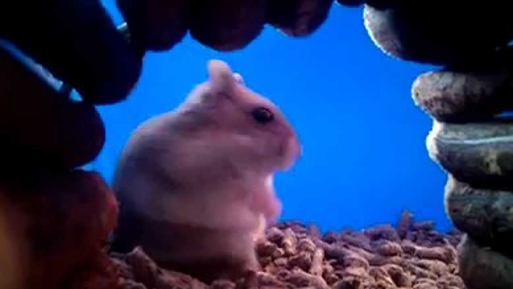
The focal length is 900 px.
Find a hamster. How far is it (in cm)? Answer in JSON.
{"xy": [205, 178], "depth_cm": 28.9}
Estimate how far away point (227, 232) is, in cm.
28.6
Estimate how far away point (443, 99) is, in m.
0.252
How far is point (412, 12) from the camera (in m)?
0.244
